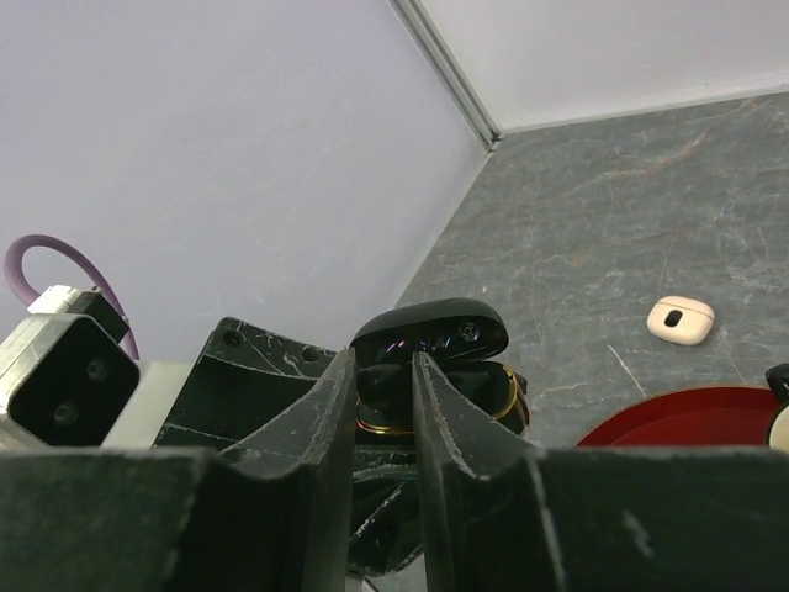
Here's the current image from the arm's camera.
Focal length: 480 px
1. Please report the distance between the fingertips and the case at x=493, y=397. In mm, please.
34
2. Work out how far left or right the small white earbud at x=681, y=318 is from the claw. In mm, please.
right 272
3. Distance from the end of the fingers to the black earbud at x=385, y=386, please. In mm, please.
7
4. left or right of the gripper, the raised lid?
right
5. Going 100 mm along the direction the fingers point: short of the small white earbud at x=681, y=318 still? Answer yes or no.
yes
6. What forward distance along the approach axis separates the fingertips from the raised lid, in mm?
10
